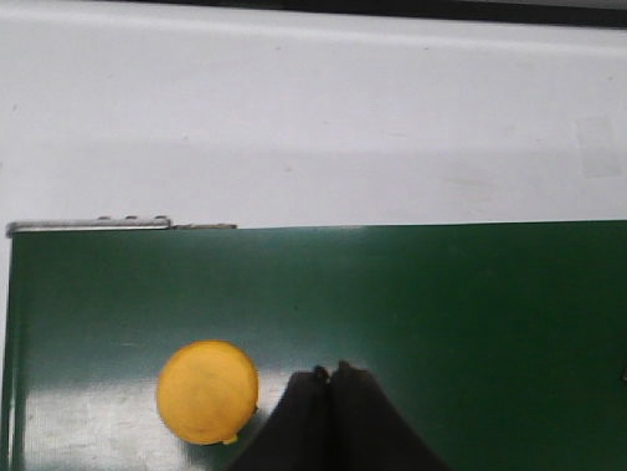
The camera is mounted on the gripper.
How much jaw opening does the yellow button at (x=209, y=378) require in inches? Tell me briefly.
It's about 1.5 in across.

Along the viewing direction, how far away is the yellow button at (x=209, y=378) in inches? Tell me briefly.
9.5 in.

